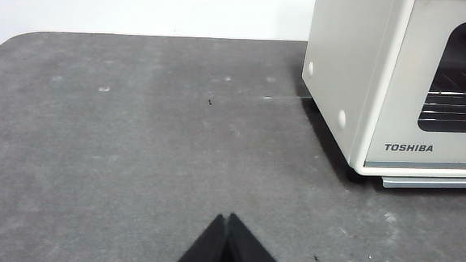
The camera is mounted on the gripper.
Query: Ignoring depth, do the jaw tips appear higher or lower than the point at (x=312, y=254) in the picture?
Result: higher
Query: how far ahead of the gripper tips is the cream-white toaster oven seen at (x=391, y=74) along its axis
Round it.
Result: roughly 16 cm
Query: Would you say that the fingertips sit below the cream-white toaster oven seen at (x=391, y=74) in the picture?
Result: yes
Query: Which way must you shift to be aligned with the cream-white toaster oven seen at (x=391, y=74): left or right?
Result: right
